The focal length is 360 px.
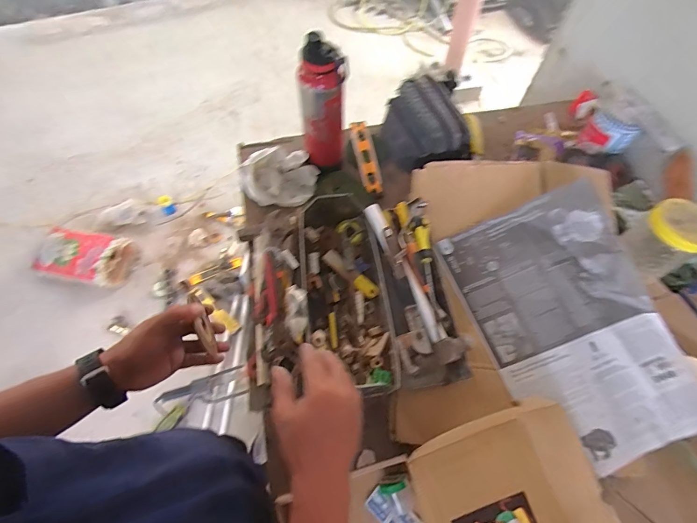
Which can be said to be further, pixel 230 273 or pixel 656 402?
pixel 230 273

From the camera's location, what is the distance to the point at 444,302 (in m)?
0.663

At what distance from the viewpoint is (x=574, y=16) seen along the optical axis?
1.008 m

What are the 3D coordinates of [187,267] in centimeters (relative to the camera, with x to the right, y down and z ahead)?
(-79.7, 3.1, 178.8)

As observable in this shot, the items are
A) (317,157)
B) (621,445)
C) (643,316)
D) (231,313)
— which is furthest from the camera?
(231,313)

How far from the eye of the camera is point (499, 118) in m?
1.033

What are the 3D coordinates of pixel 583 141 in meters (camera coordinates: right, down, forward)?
(0.590, -0.300, 0.905)

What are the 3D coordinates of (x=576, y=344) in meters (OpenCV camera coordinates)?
(0.397, 0.144, 0.628)

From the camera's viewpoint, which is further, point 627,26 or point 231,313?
point 231,313

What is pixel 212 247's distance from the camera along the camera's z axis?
6.174 ft

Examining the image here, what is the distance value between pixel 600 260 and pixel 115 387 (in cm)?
78.9

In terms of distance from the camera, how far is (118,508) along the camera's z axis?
0.287 m

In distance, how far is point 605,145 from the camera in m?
0.883

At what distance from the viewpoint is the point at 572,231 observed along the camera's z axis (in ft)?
2.219

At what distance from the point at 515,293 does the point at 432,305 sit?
166mm

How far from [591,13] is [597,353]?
0.920 meters

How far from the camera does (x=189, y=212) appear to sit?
1994mm

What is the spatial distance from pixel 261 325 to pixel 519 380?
0.459 meters

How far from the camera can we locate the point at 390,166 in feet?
2.989

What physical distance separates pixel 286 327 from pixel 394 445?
270 millimetres

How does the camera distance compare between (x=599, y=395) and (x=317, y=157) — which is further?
(x=317, y=157)

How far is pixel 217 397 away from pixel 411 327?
109.8cm

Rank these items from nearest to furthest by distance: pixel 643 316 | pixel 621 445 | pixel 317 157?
pixel 621 445, pixel 643 316, pixel 317 157
